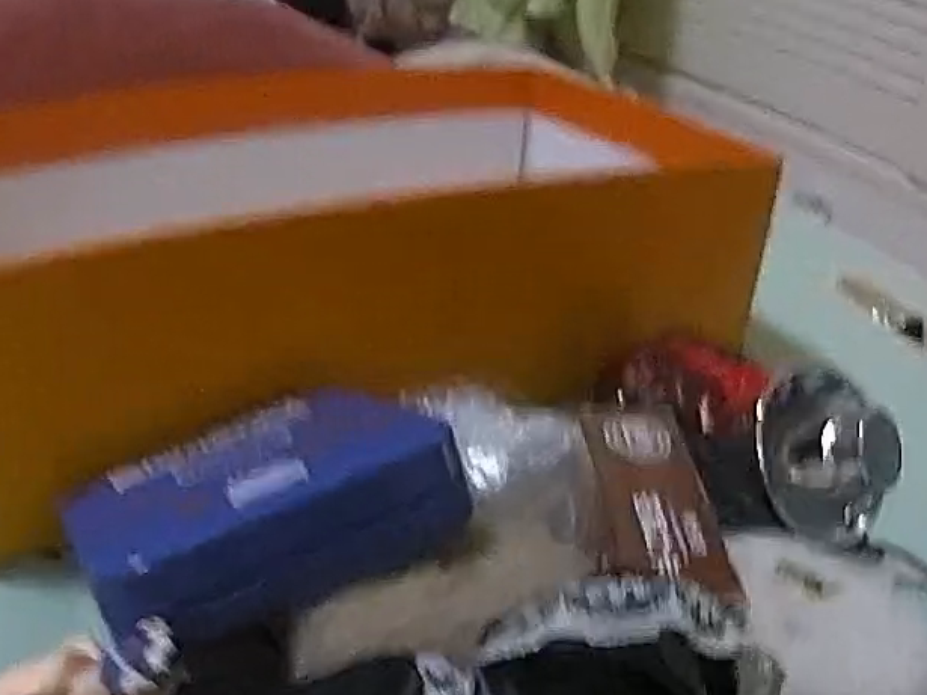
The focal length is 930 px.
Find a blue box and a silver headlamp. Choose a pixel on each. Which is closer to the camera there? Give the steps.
Blue box: pixel (264, 504), depth ≈ 14.5 cm
Silver headlamp: pixel (820, 443), depth ≈ 16.8 cm
Comparison: 14.5 < 16.8
Closer: blue box
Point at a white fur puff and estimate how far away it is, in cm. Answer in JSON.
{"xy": [837, 656], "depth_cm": 14.2}
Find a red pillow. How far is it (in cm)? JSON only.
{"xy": [29, 77], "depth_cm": 36.0}
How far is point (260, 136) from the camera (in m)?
0.290
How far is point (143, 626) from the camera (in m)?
0.135
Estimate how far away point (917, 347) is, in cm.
30.3
